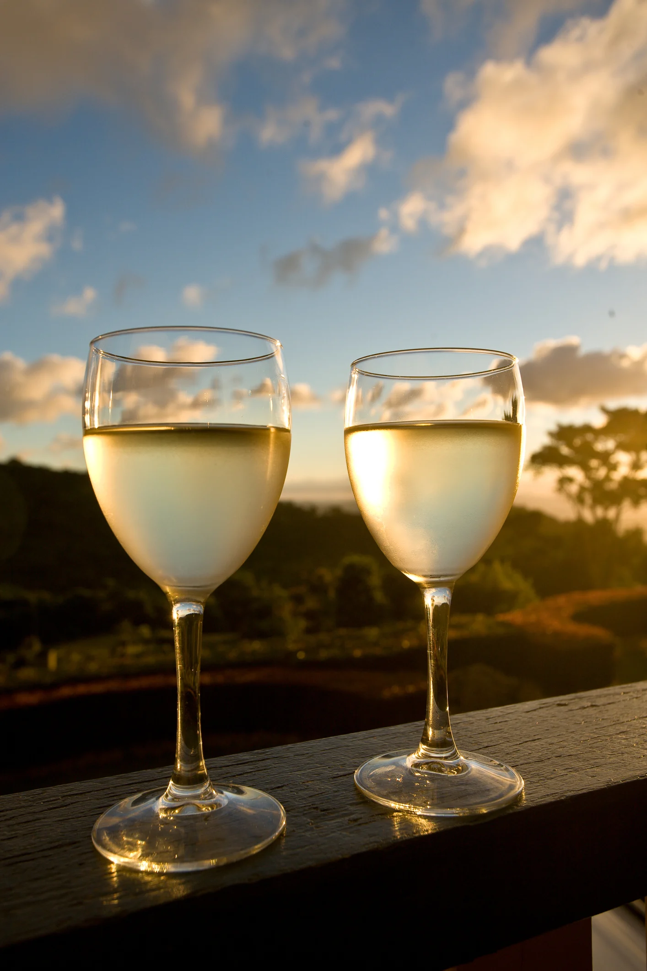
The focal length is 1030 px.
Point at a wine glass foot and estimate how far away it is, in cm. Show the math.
Position in the image: (187, 829)
Endpoints: (92, 841), (284, 820)
Size in the image = √((284 − 92)² + (841 − 820)²) = 193 px
Real size ≈ 6.6 cm
Depth = focal length × real size ÷ size in the image = 1030 × 6.6 ÷ 193 = 35.2 cm
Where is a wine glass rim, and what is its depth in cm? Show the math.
Position in the image: (183, 363)
Endpoints: (90, 344), (278, 348)
Size in the image = √((278 − 90)² + (348 − 344)²) = 188 px
Real size ≈ 7.4 cm
Depth = focal length × real size ÷ size in the image = 1030 × 7.4 ÷ 188 = 40.5 cm
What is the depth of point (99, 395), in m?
0.392
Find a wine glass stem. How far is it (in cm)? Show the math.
Position in the image: (188, 699)
Endpoints: (184, 600), (188, 794)
Size in the image = √((188 − 184)² + (794 − 600)²) = 194 px
Real size ≈ 7.1 cm
Depth = focal length × real size ÷ size in the image = 1030 × 7.1 ÷ 194 = 37.7 cm
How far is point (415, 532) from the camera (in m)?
0.434
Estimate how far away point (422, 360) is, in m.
0.444
